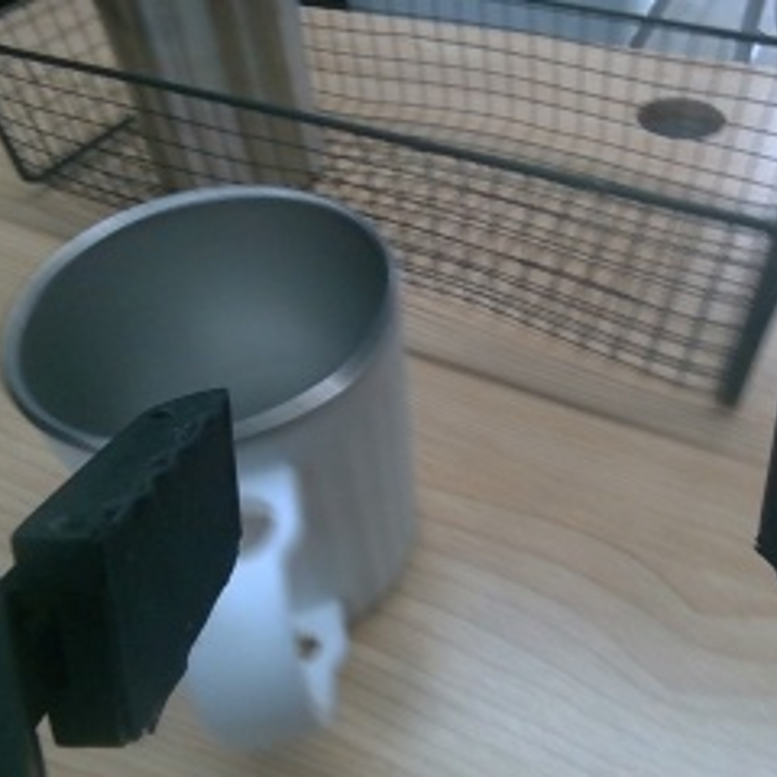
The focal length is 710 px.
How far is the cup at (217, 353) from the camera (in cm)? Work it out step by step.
Physical span ≈ 12.4 cm
Endpoints: (132, 211), (367, 606)
Span in pixels = sqrt((367 - 132)^2 + (606 - 211)^2) = 460 px
Distance = focal length * physical span / span in pixels = 710 * 12.4 / 460 = 19.1 cm
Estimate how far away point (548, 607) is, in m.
0.210
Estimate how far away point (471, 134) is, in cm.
39.8
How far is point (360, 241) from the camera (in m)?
0.172
